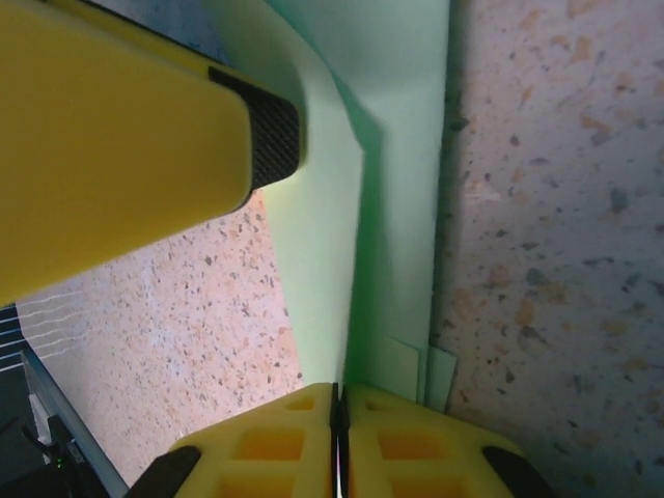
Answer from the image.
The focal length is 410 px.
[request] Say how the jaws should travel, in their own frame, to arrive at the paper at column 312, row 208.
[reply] left by 0.6 centimetres / up by 4.0 centimetres / forward by 2.0 centimetres
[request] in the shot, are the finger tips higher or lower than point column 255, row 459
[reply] higher
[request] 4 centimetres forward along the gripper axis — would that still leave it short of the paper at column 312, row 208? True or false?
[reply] false
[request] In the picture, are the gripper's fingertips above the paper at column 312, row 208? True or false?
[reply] false
